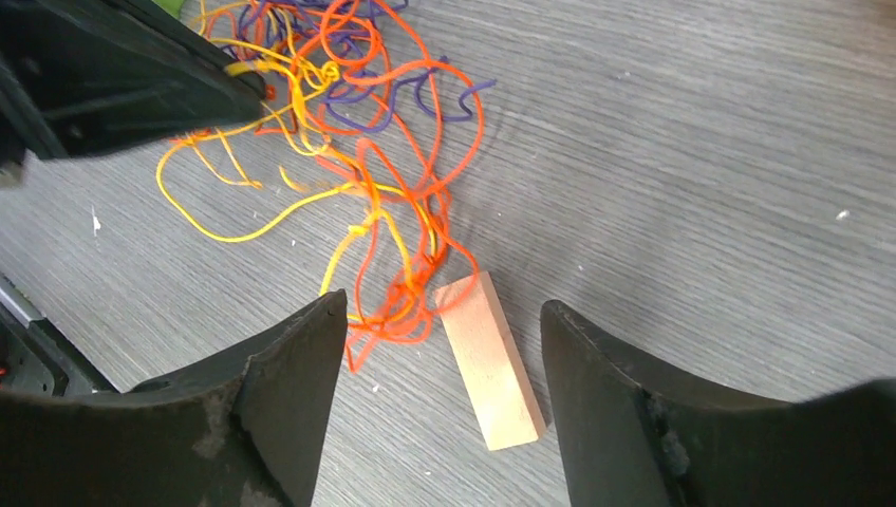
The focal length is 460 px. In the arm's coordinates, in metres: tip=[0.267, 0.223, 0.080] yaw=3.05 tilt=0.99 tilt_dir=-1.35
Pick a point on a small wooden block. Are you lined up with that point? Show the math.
Small wooden block: at (491, 359)
Spot straight below the gripper: (500, 298)
Gap right in the image ≈ -0.003 m
Gap up in the image ≈ -0.026 m
Image right, in the arm's axes = (cos(yaw), sin(yaw)) = (cos(3.05), sin(3.05)) = (-0.996, 0.091)
Image up, in the arm's axes = (-sin(yaw), cos(yaw)) = (-0.091, -0.996)
Move = gap right × image right + gap up × image up = -0.003 × (-0.996, 0.091) + (-0.026) × (-0.091, -0.996) = (0.005, 0.026) m
Target = tip + move = (0.267, 0.223) + (0.005, 0.026) = (0.272, 0.249) m
Length of the move = √(0.005² + 0.026²) = 0.026 m
Lined up (within 0.02 m)? 0.026 ≥ 0.02, so no
